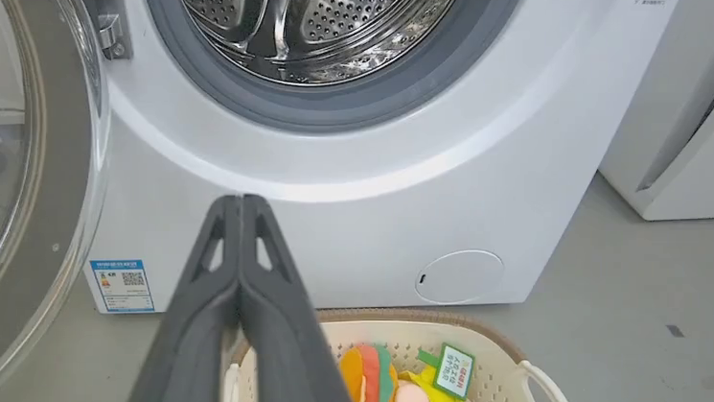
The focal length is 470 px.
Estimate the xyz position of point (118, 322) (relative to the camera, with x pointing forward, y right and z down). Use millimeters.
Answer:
(648, -353, 185)

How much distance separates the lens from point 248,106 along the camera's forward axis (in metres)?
0.47

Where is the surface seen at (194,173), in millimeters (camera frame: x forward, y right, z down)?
(485, -176, -30)

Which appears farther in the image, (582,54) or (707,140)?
(707,140)

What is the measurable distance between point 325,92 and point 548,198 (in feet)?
0.95

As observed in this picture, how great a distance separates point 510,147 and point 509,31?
12.3cm

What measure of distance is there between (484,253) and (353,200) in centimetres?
20.3

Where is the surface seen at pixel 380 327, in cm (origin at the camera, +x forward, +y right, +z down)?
(54.2, 2.3, 14.0)

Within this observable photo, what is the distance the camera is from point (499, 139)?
0.53 meters

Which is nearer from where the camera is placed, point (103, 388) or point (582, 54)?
point (582, 54)

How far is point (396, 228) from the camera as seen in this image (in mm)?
592

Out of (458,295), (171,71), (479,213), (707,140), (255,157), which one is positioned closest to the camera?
(171,71)

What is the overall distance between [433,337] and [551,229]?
21.0 centimetres

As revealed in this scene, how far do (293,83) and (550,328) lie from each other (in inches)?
20.46

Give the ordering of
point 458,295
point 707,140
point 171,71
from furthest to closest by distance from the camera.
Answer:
1. point 707,140
2. point 458,295
3. point 171,71

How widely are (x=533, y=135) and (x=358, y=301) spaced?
0.31 meters

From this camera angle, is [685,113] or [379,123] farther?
[685,113]

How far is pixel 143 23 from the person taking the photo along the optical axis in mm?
394

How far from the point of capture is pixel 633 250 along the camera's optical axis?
0.89 m

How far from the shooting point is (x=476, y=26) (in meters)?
0.46

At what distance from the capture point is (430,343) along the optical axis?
554 millimetres

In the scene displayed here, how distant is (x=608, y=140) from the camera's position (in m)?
0.56

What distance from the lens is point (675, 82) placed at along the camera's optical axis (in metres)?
0.84
